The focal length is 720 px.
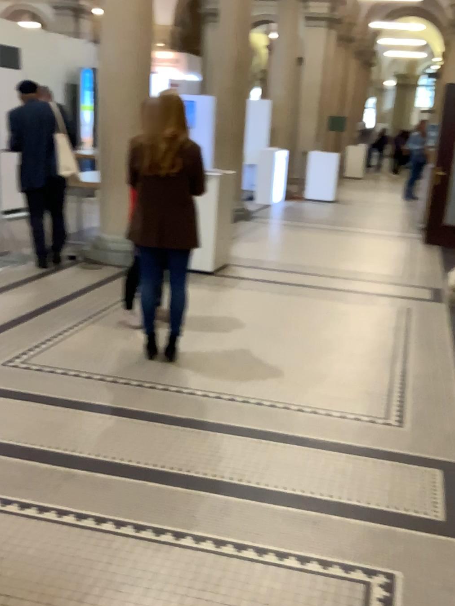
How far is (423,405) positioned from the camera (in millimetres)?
4147

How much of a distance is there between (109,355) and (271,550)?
2.26 metres

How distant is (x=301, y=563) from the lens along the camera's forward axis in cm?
257

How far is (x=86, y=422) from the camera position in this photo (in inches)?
144

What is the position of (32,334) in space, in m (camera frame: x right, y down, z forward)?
(-1.31, 0.22, 4.92)

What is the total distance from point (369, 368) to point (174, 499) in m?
2.09

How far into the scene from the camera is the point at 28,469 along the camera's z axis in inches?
124

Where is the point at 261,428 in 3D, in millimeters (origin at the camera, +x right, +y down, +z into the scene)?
(175, 648, 3694)

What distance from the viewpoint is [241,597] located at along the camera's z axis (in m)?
2.37

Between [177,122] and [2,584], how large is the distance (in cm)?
284

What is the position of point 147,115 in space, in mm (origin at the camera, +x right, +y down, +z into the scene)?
(-476, -1110, 4371)

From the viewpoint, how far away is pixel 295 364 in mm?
4650

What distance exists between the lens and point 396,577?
98.9 inches

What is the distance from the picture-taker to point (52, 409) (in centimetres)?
381

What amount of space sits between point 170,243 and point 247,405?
3.71 ft

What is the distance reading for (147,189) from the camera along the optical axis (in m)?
4.35

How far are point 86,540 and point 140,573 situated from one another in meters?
0.29

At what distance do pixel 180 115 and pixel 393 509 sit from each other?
103 inches
